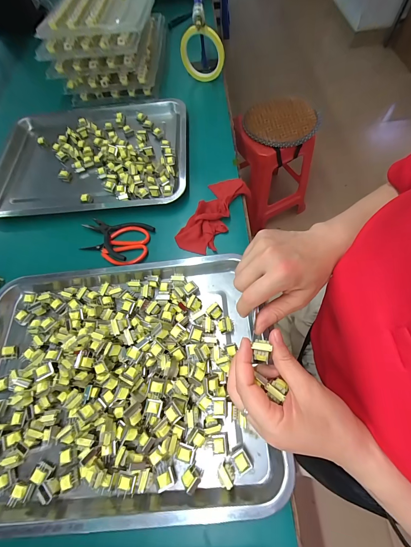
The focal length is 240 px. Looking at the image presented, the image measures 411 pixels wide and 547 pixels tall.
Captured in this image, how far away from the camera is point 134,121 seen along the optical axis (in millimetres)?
527

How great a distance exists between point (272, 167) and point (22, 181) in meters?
0.790

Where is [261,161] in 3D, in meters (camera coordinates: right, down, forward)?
(0.219, -0.437, 0.920)

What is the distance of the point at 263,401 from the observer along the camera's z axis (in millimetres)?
206

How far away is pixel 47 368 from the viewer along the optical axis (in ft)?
0.992

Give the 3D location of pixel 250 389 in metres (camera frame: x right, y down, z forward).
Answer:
(0.039, 0.098, 0.209)

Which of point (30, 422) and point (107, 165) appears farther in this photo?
point (107, 165)

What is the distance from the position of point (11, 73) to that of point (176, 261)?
960 millimetres

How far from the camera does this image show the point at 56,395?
313 mm

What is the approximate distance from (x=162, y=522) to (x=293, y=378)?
7.64 inches

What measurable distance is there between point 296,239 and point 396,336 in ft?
0.402

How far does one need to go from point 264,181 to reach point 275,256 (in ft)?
2.861

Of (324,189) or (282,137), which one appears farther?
(324,189)

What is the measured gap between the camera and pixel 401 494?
0.189 m

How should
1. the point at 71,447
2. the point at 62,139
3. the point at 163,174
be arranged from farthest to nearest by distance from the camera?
the point at 62,139 → the point at 163,174 → the point at 71,447

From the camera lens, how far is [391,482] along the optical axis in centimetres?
19.1

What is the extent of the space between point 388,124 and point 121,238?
5.864 feet

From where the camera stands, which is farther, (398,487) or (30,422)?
(30,422)

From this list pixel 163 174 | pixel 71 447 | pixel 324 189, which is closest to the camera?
pixel 71 447

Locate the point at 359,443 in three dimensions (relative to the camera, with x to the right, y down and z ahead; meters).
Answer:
(0.123, 0.134, 0.193)

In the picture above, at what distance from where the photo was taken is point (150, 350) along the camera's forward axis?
310 millimetres

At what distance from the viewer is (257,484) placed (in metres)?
0.261

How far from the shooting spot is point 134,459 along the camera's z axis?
0.267 metres
